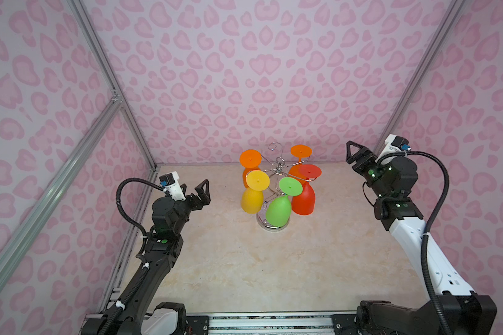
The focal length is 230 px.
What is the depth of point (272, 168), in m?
0.77
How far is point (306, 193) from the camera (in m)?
0.78
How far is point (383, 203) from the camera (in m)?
0.57
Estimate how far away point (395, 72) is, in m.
0.90
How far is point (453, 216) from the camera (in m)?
0.79
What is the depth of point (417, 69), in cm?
88.2
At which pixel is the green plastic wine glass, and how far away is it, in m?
(290, 187), 0.701 m
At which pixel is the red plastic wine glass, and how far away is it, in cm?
(305, 202), 81.5 cm
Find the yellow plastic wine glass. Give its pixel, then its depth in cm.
(253, 195), 79.7 cm
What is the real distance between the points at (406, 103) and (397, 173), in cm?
61.1
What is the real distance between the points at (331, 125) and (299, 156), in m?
0.39
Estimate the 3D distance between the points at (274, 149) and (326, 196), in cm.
42.8
